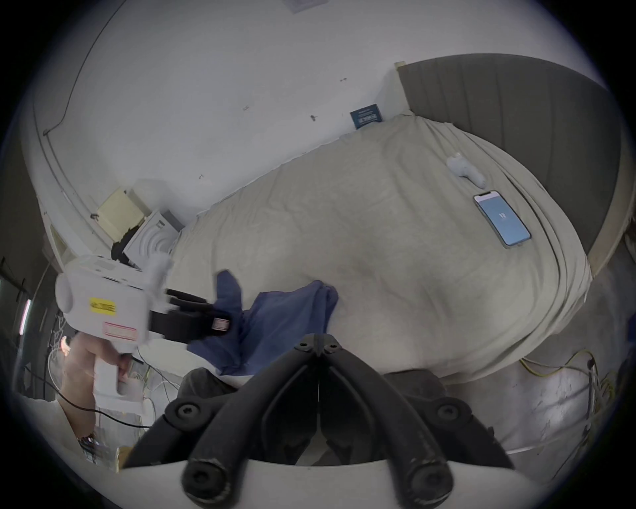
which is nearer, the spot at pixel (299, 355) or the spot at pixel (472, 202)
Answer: The spot at pixel (299, 355), I think.
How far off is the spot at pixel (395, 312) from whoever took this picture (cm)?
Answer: It's about 26.5 cm away.
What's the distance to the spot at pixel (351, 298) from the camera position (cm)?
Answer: Roughly 31.6 cm from the viewpoint.
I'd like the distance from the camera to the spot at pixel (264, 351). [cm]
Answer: It's 26.8 cm away.
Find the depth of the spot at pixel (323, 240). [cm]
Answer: It's roughly 43.9 cm from the lens.
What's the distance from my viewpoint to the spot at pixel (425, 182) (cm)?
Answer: Roughly 39.3 cm from the viewpoint.
